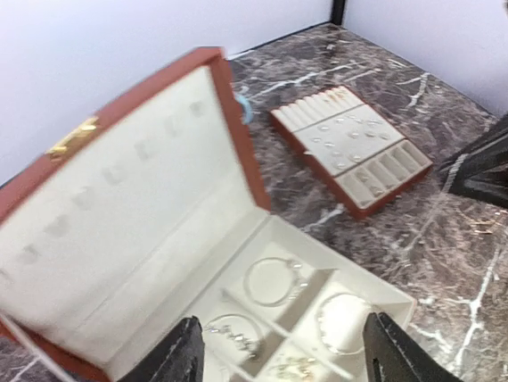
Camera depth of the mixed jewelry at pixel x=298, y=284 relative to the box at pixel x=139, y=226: farther.
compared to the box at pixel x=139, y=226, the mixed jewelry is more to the right in this shot.
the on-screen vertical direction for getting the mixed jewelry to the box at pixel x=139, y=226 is up
